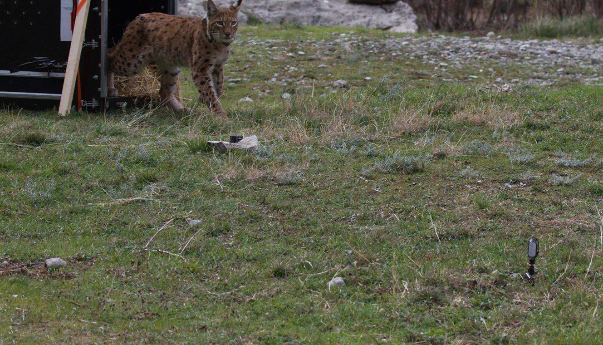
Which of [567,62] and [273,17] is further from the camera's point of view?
[273,17]

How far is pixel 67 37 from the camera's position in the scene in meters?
18.6

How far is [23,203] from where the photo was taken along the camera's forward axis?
12885 millimetres

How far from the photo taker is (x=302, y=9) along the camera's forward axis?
36175 millimetres

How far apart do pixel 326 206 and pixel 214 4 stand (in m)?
6.09

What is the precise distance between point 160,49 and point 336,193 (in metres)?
6.28

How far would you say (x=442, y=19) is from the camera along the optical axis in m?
38.6

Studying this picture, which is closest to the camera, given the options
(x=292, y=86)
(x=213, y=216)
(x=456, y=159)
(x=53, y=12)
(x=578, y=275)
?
(x=578, y=275)

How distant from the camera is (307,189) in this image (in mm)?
13793

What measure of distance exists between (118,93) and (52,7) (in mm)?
2066

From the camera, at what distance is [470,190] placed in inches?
541

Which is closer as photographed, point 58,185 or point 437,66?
point 58,185

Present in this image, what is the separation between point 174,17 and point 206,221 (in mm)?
7902

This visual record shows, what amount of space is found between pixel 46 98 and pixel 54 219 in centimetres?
642

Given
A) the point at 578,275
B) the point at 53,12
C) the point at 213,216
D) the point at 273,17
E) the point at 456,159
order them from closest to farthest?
the point at 578,275
the point at 213,216
the point at 456,159
the point at 53,12
the point at 273,17

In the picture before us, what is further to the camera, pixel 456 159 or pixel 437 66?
pixel 437 66

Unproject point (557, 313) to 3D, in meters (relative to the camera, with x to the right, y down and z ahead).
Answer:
(1.47, 0.81, 9.53)

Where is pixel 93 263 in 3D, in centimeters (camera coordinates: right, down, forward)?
(-135, 59, 1084)

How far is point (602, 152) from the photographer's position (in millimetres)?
15879

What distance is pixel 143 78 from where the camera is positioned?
69.4ft

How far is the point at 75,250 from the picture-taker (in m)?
11.2

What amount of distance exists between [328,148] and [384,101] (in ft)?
12.1

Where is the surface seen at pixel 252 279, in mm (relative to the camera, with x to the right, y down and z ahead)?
(-309, 676, 10496)
